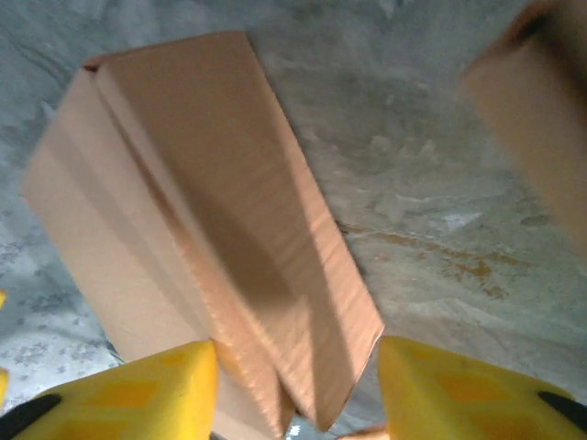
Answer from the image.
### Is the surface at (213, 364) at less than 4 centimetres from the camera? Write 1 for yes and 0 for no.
0

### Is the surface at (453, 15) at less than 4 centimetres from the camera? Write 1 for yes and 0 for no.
0

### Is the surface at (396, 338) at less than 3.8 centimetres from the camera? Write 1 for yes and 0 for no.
0

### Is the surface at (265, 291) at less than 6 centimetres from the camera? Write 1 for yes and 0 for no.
0

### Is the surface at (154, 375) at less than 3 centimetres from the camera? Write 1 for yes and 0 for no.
0

